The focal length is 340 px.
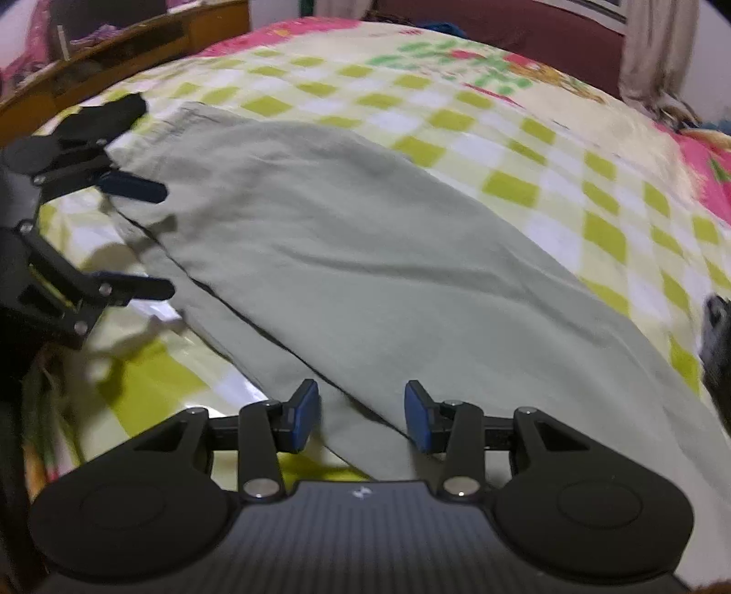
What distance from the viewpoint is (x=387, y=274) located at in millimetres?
233

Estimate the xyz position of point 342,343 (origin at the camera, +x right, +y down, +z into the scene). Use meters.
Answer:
(-0.010, 0.022, 0.197)

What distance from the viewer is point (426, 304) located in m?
0.218

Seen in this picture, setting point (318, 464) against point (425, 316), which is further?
point (425, 316)

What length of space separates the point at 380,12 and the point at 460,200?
7.530 feet

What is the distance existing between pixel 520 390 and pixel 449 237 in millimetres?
126

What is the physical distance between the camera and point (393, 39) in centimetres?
81.6

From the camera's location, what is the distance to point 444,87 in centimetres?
50.4

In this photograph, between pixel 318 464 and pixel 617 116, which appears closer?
pixel 318 464

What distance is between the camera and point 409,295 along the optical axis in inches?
8.74

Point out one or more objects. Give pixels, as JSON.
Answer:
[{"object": "wooden board", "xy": [114, 55]}]

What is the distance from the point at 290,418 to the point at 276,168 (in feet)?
0.776

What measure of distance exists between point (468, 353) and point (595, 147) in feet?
1.661

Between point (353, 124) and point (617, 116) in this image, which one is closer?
point (353, 124)

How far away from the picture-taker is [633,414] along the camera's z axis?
0.548ft

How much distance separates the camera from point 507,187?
0.326m

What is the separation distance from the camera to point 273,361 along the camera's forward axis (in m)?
0.193

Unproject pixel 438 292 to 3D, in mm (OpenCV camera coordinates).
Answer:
(53, -9, 225)
